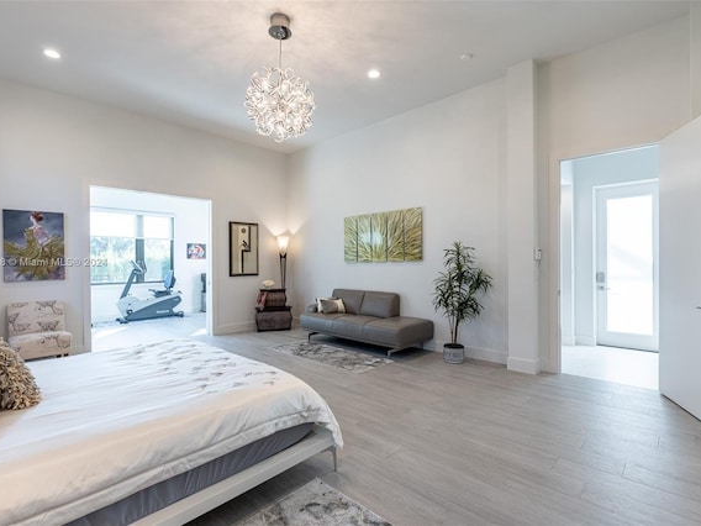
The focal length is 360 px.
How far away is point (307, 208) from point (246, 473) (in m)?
5.75

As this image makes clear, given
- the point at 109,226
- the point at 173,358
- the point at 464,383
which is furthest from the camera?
the point at 109,226

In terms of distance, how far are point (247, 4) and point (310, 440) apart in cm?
346

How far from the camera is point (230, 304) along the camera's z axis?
659 centimetres

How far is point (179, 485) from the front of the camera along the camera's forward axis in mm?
1589

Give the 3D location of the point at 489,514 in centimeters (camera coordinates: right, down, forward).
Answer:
(71, 129, 184)

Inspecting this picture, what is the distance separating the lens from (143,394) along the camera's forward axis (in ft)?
6.23

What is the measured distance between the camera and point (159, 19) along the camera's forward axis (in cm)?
324

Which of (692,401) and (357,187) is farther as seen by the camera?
(357,187)

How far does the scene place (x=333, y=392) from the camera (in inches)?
141

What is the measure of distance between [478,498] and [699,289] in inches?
98.4

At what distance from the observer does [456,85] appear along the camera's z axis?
4674mm

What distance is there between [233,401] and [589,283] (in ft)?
19.1

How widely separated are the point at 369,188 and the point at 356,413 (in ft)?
12.8

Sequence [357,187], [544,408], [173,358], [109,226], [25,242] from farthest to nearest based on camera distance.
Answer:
1. [109,226]
2. [357,187]
3. [25,242]
4. [544,408]
5. [173,358]

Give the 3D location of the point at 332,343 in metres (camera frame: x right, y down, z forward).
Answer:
(-0.29, 1.29, 5.66)

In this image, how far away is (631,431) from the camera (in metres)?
2.71

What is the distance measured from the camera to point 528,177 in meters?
4.15

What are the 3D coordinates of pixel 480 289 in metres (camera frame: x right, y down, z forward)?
(1.70, 0.35, 4.71)

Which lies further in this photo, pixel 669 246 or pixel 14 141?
pixel 14 141

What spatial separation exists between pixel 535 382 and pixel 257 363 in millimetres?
2987

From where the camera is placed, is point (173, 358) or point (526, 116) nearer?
point (173, 358)

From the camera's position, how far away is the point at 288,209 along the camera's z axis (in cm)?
755
